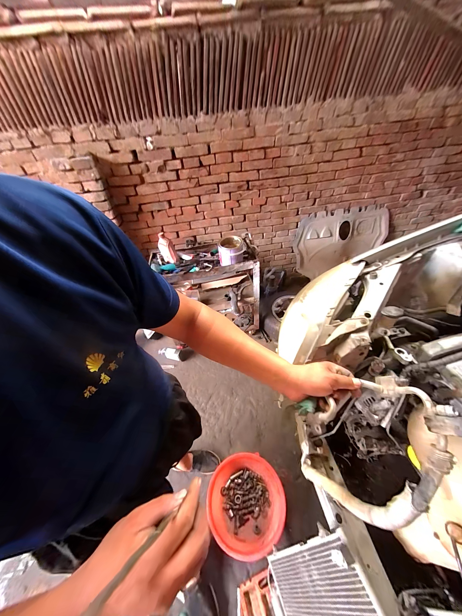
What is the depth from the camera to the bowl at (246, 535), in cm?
101.5
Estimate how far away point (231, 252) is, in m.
1.272
